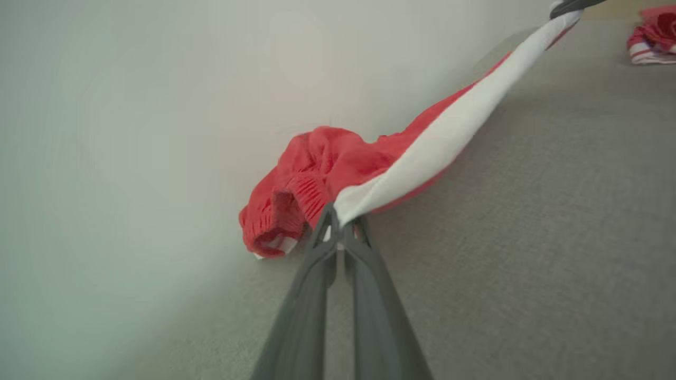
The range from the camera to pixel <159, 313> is 31.0 centimeters.
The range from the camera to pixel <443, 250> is 16.4 centimeters.
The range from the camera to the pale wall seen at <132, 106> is 23.6 centimeters.
